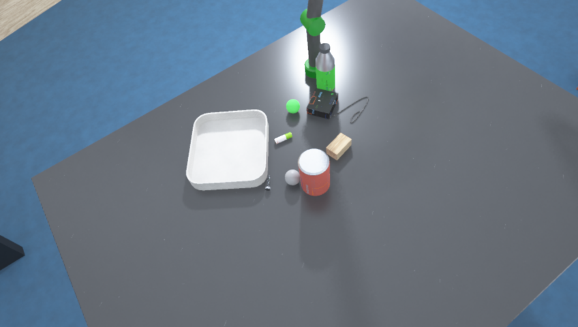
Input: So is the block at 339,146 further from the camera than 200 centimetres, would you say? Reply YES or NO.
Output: NO
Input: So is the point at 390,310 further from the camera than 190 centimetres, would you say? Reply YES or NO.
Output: NO
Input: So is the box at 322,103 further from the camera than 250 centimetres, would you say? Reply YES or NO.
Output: NO
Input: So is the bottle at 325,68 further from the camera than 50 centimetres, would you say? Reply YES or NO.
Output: YES
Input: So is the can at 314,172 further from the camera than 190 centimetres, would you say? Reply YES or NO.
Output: NO
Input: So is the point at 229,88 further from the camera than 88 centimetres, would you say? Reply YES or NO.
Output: YES
